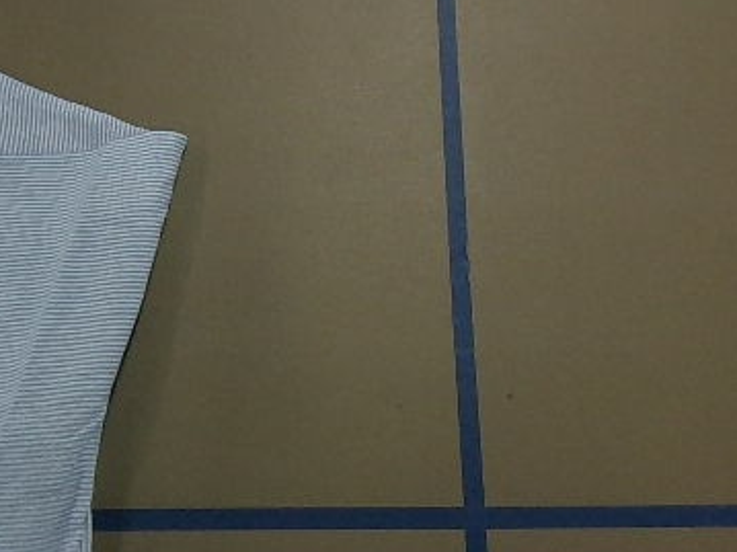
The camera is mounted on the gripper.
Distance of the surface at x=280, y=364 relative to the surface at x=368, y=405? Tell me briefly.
roughly 47 millimetres
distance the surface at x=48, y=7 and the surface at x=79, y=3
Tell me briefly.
That's roughly 17 millimetres.
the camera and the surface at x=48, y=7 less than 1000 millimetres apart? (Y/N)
Y
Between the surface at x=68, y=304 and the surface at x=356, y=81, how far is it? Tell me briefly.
Just about 194 millimetres.
